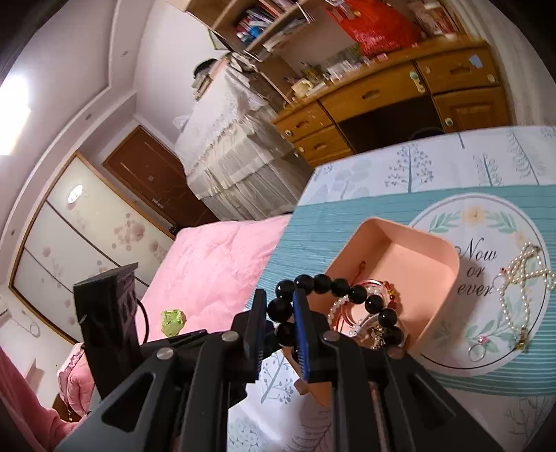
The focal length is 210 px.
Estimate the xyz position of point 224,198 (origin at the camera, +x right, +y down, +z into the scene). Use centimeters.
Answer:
(-50.7, -26.6, 196.3)

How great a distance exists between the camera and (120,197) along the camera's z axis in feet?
6.95

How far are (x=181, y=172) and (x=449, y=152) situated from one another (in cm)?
349.2

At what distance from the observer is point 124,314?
98 mm

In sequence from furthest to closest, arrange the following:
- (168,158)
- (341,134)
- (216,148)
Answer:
(168,158)
(216,148)
(341,134)

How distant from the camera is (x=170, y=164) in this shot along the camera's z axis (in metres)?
3.01

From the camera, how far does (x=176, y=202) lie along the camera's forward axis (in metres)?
3.09

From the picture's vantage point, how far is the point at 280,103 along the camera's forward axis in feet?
4.01

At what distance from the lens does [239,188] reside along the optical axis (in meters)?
1.67

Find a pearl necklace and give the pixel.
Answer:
(522, 271)

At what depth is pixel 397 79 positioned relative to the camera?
22.68 inches

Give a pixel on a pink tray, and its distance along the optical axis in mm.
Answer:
(417,236), 178 mm

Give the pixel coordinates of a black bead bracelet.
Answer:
(323, 283)

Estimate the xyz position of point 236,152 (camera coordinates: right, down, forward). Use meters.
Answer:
(-0.278, -0.491, 1.342)

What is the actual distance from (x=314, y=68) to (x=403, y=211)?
1.38 m

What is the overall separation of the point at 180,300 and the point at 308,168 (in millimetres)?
1094

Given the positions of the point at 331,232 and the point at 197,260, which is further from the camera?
the point at 197,260

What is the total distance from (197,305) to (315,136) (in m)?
1.00

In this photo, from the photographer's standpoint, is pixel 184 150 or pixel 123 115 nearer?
pixel 184 150

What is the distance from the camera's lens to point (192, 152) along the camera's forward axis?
6.212 ft

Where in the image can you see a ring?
(476, 351)
